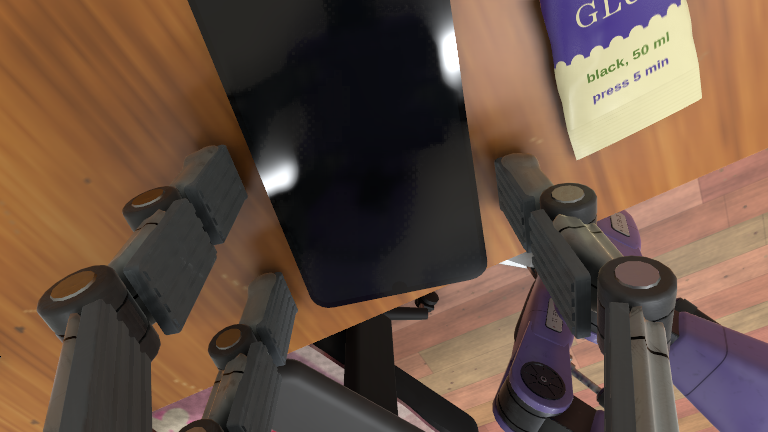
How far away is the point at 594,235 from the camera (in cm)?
11.9

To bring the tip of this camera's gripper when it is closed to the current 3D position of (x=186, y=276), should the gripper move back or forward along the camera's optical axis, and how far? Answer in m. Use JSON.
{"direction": "back", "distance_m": 0.042}

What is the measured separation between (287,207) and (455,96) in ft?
0.23

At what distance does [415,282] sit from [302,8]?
0.349ft

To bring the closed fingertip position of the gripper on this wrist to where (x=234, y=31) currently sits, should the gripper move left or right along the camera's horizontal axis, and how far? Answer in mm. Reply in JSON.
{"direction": "left", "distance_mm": 42}

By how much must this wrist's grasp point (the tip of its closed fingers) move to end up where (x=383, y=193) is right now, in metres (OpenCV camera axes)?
(0.001, -0.014, 0.009)

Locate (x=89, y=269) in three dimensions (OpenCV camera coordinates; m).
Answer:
(-0.062, 0.011, 0.098)

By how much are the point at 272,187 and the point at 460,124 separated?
67 millimetres

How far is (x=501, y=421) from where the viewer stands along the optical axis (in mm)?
699

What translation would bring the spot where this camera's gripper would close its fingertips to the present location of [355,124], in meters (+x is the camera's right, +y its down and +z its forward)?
(-0.008, -0.035, -0.004)

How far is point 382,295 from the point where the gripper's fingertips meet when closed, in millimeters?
42

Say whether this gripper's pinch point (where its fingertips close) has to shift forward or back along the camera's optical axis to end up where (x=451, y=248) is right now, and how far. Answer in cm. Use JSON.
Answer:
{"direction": "forward", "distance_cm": 2.3}

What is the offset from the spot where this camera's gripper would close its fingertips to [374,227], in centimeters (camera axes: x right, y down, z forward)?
(-0.2, -0.2, 1.6)

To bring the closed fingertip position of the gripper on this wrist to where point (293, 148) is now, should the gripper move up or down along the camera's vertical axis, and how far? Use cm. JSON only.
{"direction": "up", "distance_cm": 2.8}

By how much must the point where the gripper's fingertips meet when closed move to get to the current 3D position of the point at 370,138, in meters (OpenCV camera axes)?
(-0.003, -0.031, -0.002)

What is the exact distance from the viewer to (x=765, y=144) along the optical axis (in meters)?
0.16

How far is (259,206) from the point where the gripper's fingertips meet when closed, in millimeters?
46

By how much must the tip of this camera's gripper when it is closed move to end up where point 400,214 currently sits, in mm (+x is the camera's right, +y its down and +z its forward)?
(7, -6, 14)

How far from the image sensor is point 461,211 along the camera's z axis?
0.552ft

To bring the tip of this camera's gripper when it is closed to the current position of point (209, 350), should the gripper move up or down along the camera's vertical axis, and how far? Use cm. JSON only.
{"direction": "down", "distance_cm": 3.7}
